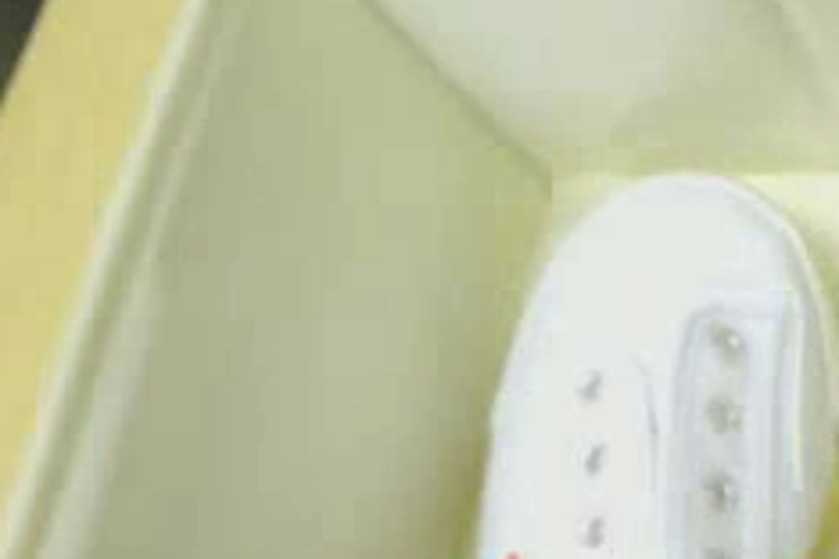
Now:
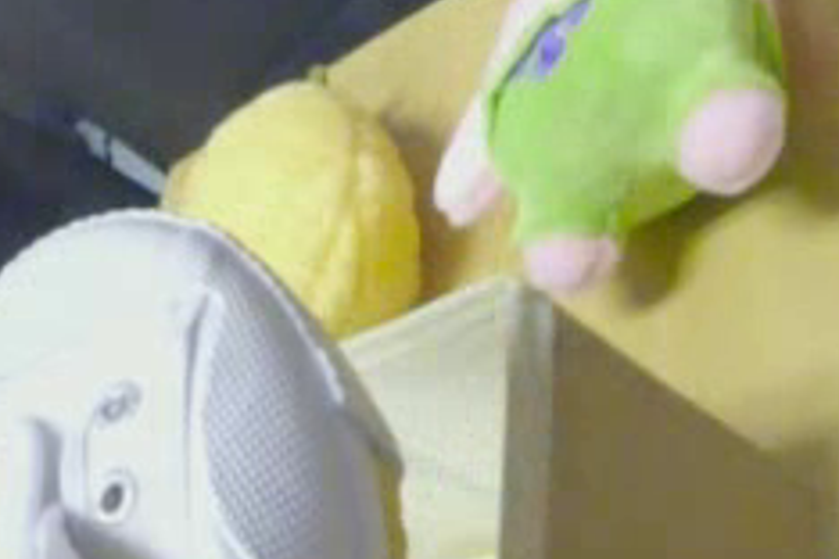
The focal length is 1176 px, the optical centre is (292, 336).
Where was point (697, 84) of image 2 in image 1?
out of view
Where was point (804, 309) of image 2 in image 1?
out of view
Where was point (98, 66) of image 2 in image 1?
out of view
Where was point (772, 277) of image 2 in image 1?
out of view
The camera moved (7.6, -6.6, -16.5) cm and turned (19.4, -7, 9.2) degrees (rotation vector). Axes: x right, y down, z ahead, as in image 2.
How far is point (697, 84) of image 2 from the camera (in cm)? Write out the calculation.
In image 1: out of view, so can't triangulate
Depth ≈ 40.2 cm
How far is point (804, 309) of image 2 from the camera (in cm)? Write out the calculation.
In image 1: out of view, so can't triangulate
Depth ≈ 42.2 cm
